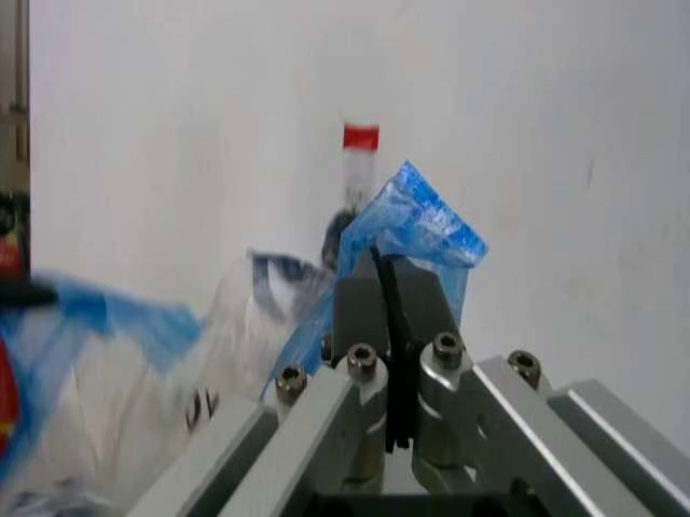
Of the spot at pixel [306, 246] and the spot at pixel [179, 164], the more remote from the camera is the spot at pixel [179, 164].
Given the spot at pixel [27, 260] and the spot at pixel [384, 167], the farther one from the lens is the spot at pixel [27, 260].
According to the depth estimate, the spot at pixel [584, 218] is 37.6 cm from the camera.
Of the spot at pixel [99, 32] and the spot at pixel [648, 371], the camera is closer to the spot at pixel [648, 371].
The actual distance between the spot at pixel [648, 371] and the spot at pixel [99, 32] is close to 94.2 cm.
